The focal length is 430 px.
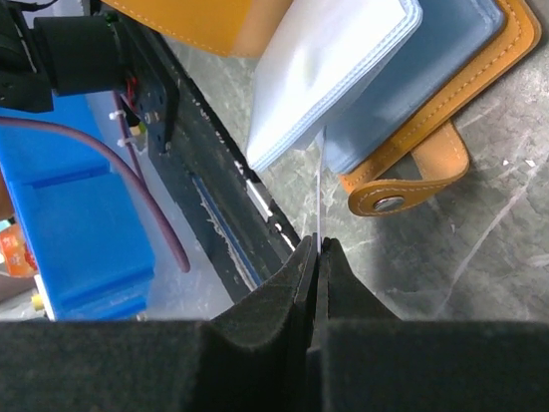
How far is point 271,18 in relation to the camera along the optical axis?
173mm

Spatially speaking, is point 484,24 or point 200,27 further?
point 200,27

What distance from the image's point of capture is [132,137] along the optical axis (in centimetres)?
47.4

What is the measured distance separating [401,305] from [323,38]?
11.9 centimetres

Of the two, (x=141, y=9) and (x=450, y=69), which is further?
(x=141, y=9)

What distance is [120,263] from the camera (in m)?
0.535

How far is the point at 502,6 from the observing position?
0.352 feet

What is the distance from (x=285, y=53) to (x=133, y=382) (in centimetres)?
14.0

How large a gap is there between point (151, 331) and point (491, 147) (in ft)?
0.406

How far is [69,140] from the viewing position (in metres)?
0.578

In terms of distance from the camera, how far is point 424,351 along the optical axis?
3.1 cm

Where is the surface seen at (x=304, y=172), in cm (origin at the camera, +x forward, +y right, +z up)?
(22.4, 1.6, 1.8)

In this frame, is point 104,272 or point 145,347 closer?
point 145,347

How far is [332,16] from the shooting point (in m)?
0.127

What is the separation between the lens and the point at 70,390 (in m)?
0.033

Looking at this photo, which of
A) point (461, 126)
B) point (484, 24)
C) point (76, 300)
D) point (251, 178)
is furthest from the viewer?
point (76, 300)

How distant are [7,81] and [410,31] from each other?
0.320 meters

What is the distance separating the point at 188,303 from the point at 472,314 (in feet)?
1.204

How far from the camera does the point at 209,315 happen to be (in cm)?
42.4

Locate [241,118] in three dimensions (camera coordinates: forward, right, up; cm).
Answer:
(26.6, -1.9, 5.3)

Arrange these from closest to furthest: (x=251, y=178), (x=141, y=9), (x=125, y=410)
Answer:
1. (x=125, y=410)
2. (x=141, y=9)
3. (x=251, y=178)

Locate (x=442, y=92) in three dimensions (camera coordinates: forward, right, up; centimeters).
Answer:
(13.0, 5.4, 3.6)

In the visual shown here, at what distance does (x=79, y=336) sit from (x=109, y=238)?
21.19 inches
